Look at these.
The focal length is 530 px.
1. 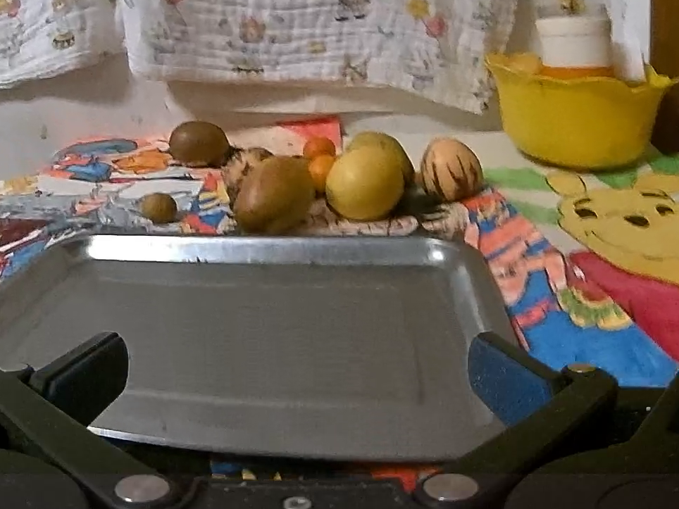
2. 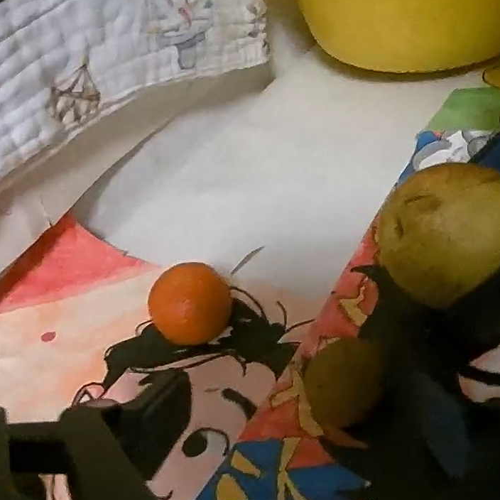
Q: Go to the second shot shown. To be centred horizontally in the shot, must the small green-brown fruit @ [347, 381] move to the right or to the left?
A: left
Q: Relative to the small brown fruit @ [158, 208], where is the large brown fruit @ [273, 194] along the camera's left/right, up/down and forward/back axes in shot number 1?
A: right 9.8 centimetres, up 0.9 centimetres, back 4.1 centimetres
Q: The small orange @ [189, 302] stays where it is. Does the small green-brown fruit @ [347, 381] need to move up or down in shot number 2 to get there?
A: up
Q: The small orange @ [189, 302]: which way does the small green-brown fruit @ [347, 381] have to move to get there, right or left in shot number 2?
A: left
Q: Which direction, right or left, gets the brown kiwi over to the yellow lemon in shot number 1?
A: right
